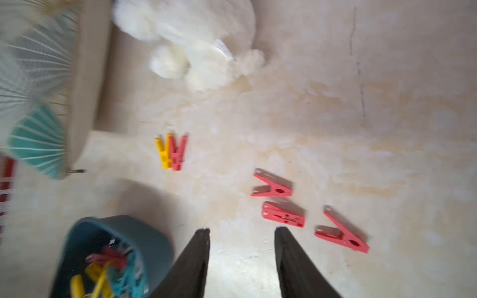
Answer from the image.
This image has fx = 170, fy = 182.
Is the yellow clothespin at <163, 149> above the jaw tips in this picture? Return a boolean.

True

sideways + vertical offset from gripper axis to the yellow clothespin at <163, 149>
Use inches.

5.5 left, 1.8 down

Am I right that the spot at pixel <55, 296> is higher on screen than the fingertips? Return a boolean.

False

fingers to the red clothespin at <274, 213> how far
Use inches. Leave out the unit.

5.0

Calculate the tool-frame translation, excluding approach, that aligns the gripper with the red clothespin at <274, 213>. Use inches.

1.5 right, 3.0 down

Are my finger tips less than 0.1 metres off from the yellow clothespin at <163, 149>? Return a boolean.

False

